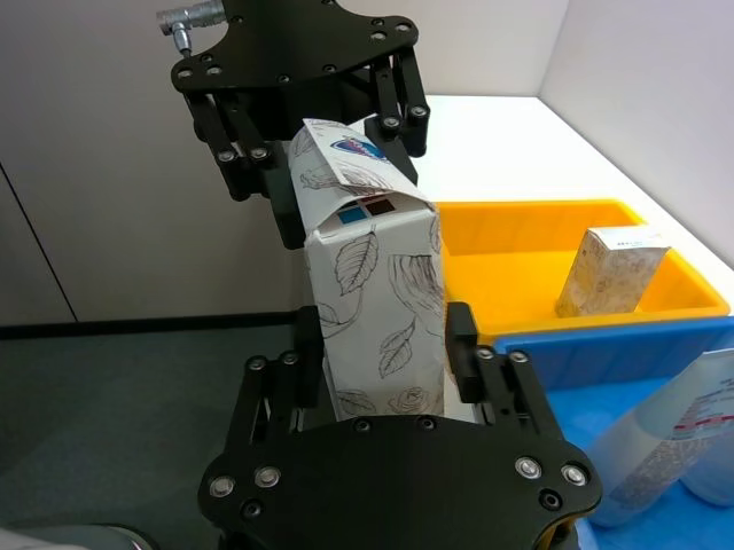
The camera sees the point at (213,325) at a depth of 1.25m.
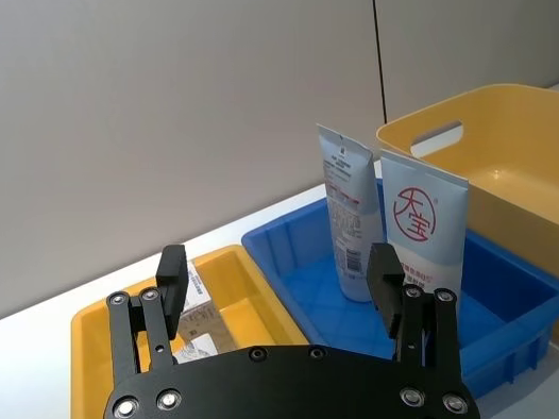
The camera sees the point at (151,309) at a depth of 0.15m.
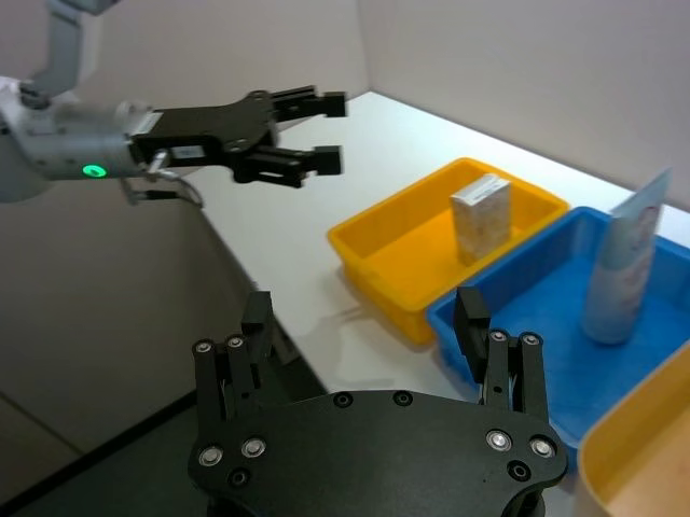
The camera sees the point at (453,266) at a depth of 0.56m.
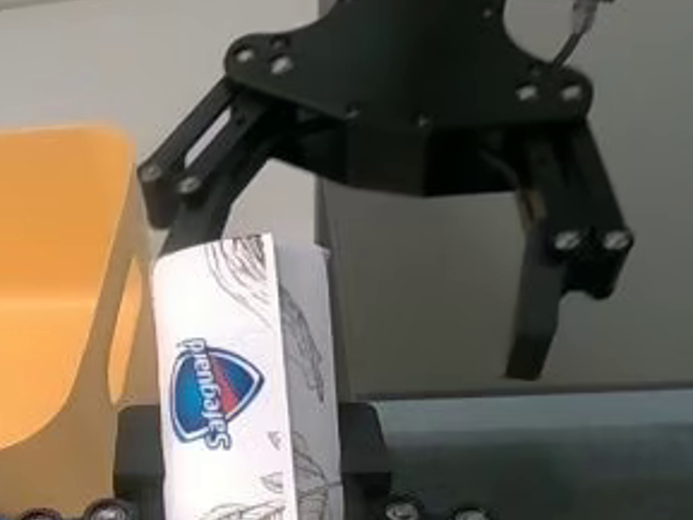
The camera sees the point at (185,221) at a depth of 0.22m.
